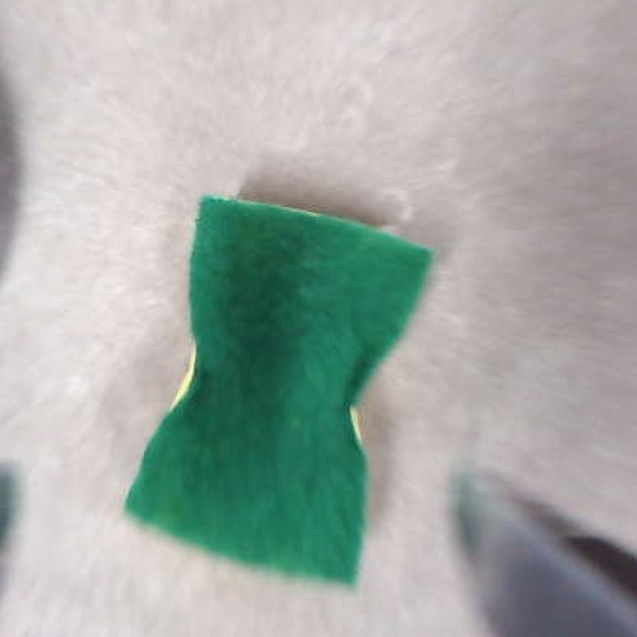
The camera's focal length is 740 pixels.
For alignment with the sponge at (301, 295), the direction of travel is right.
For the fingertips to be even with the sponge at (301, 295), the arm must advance 8.2cm.
